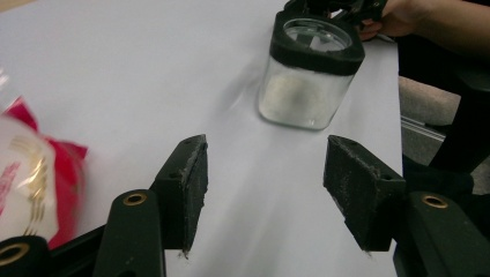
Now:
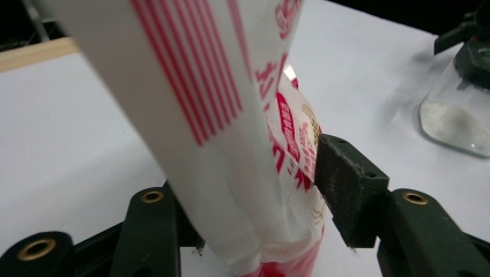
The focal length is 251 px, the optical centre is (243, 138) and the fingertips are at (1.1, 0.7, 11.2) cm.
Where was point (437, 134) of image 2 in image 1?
[273, 114]
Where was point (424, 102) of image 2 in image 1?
[264, 79]
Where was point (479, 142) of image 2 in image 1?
[313, 114]
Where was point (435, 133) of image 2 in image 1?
[271, 113]
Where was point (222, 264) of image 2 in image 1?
out of view
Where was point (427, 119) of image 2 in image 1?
[265, 98]
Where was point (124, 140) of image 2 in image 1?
out of view
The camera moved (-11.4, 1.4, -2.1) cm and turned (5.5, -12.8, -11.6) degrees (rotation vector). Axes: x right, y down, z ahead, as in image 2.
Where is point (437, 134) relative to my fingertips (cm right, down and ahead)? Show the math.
In image 1: (273, 114)
Lens distortion: small
Without the rotation = (273, 114) rotated by (-5.5, 12.8, 11.6) degrees = (334, 150)
Parallax in x = 334 − 437 = -103 px
Pixels from centre = 334 − 243 = 91 px
Depth = (focal length × move right − pixels from centre × move ahead) ÷ parallax = (251 × (-11.4) − 91 × (-2.1)) ÷ (-103) = (-2861.4 − (-191.1)) ÷ (-103) = -2670.3 ÷ (-103) = 25.9 cm
Right of the camera ≈ 20.2 cm
Down from the camera ≈ -0.4 cm
From the fingertips = (right, down, depth) − fingertips = (20.2, -0.4, 25.9) − (1.1, 0.7, 11.2) = (19.1, -1.1, 14.7) cm
Is that point where the fingertips would close? no
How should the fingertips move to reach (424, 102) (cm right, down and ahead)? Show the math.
In image 1: (264, 79)
Lens distortion: small
Without the rotation = (264, 79) rotated by (-5.5, 12.8, 11.6) degrees = (331, 113)
Parallax in x = 331 − 424 = -93 px
Pixels from centre = 331 − 243 = 88 px
Depth = (focal length × move right − pixels from centre × move ahead) ÷ parallax = (251 × (-11.4) − 88 × (-2.1)) ÷ (-93) = (-2861.4 − (-184.8)) ÷ (-93) = -2676.6 ÷ (-93) = 28.8 cm
Right of the camera ≈ 21.0 cm
Down from the camera ≈ -4.2 cm
From the fingertips = (right, down, depth) − fingertips = (21.0, -4.2, 28.8) − (1.1, 0.7, 11.2) = (19.9, -4.9, 17.6) cm
Is that point where the fingertips would close? no
